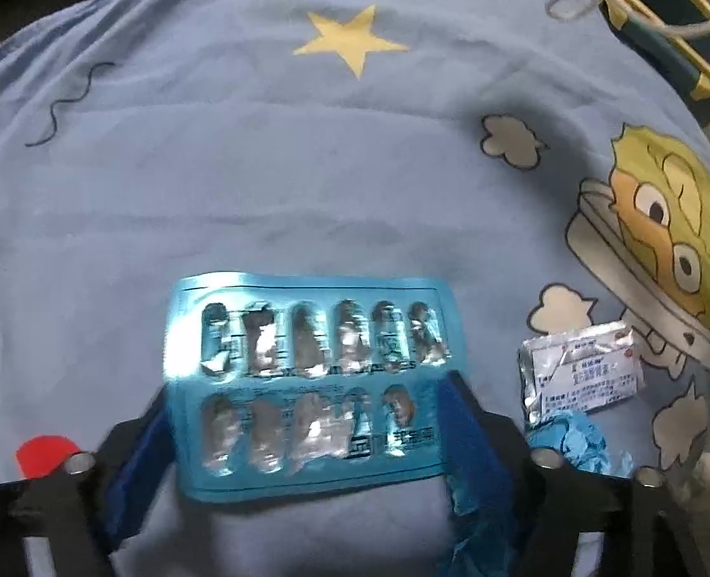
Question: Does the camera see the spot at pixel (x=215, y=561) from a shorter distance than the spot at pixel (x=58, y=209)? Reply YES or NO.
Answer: YES

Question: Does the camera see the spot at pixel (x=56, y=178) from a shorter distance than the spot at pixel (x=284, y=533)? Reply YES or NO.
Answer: NO

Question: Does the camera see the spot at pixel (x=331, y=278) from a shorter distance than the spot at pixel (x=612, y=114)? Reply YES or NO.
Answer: YES

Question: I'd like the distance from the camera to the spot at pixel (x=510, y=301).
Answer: ~0.136 m

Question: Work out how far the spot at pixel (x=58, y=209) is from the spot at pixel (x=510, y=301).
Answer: ~0.188 m

